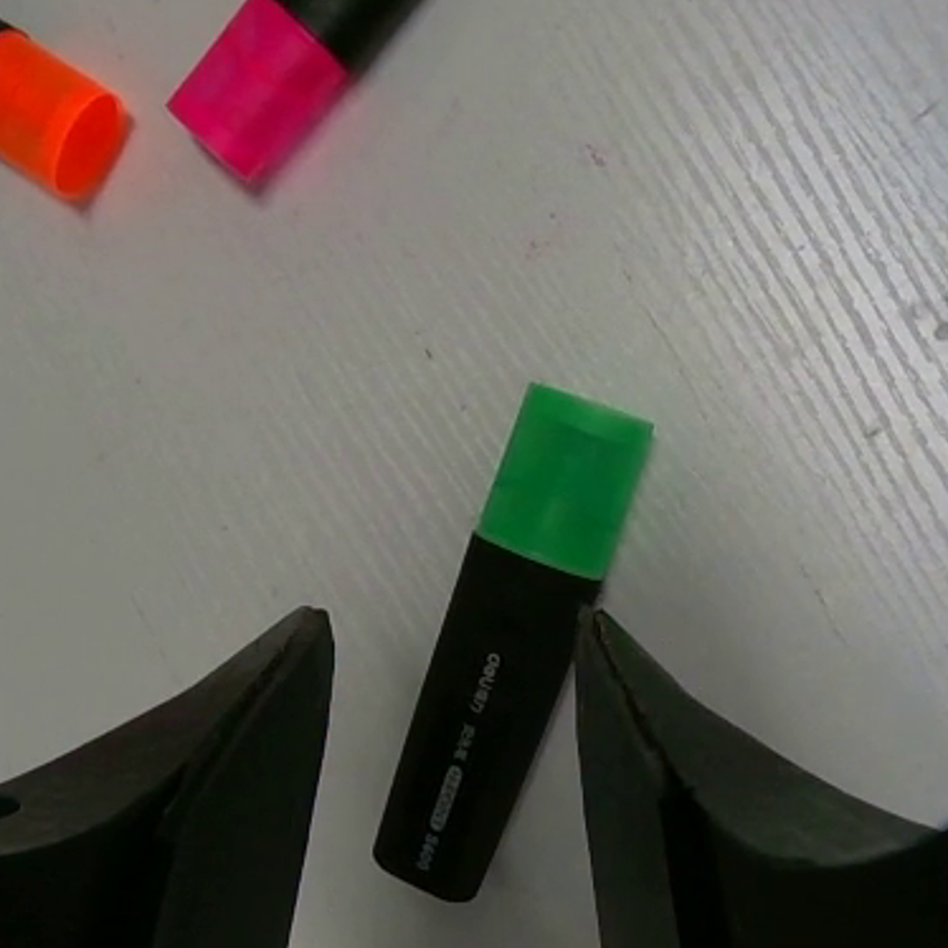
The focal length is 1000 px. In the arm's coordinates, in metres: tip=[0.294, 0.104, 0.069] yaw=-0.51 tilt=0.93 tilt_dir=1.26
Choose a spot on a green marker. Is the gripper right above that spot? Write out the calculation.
Green marker: pixel (546, 541)
Going straight down, the gripper lands at: (519, 613)
Error right in the image ≈ 0.006 m
Error up in the image ≈ 0.015 m
Image right, in the arm's axes = (cos(yaw), sin(yaw)) = (cos(-0.51), sin(-0.51)) = (0.873, -0.488)
Image up, in the arm's axes = (-sin(yaw), cos(yaw)) = (0.488, 0.873)
Move = error right · image right + error up · image up = 0.006 · (0.873, -0.488) + 0.015 · (0.488, 0.873) = (0.013, 0.010) m
New position = tip + move = (0.294, 0.104) + (0.013, 0.010) = (0.307, 0.114) m
Distance to move = √(0.013² + 0.010²) = 0.016 m
Lined up (within 0.02 m)? 0.016 < 0.02, so yes
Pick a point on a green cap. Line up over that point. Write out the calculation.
Green cap: pixel (574, 460)
Going straight down, the gripper lands at: (519, 613)
Error right in the image ≈ 0.011 m
Error up in the image ≈ 0.030 m
Image right, in the arm's axes = (cos(yaw), sin(yaw)) = (cos(-0.51), sin(-0.51)) = (0.873, -0.488)
Image up, in the arm's axes = (-sin(yaw), cos(yaw)) = (0.488, 0.873)
Move = error right · image right + error up · image up = 0.011 · (0.873, -0.488) + 0.030 · (0.488, 0.873) = (0.024, 0.021) m
New position = tip + move = (0.294, 0.104) + (0.024, 0.021) = (0.318, 0.125) m
Distance to move = √(0.024² + 0.021²) = 0.032 m
Lined up before moving (within 0.02 m)? 0.032 ≥ 0.02, so no
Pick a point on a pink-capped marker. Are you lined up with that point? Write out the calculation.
Pink-capped marker: pixel (325, 8)
Going straight down, the gripper lands at: (519, 613)
Error right in the image ≈ -0.042 m
Error up in the image ≈ 0.123 m
Image right, in the arm's axes = (cos(yaw), sin(yaw)) = (cos(-0.51), sin(-0.51)) = (0.873, -0.488)
Image up, in the arm's axes = (-sin(yaw), cos(yaw)) = (0.488, 0.873)
Move = error right · image right + error up · image up = -0.042 · (0.873, -0.488) + 0.123 · (0.488, 0.873) = (0.023, 0.128) m
New position = tip + move = (0.294, 0.104) + (0.023, 0.128) = (0.317, 0.232) m
Distance to move = √(0.023² + 0.128²) = 0.130 m
Lined up (within 0.02 m)? 0.130 ≥ 0.02, so no
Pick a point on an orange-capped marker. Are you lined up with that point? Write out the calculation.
Orange-capped marker: pixel (21, 102)
Going straight down, the gripper lands at: (519, 613)
Error right in the image ≈ -0.115 m
Error up in the image ≈ 0.111 m
Image right, in the arm's axes = (cos(yaw), sin(yaw)) = (cos(-0.51), sin(-0.51)) = (0.873, -0.488)
Image up, in the arm's axes = (-sin(yaw), cos(yaw)) = (0.488, 0.873)
Move = error right · image right + error up · image up = -0.115 · (0.873, -0.488) + 0.111 · (0.488, 0.873) = (-0.046, 0.153) m
New position = tip + move = (0.294, 0.104) + (-0.046, 0.153) = (0.248, 0.257) m
Distance to move = √((-0.046)² + 0.153²) = 0.160 m
Lined up (within 0.02 m)? 0.160 ≥ 0.02, so no
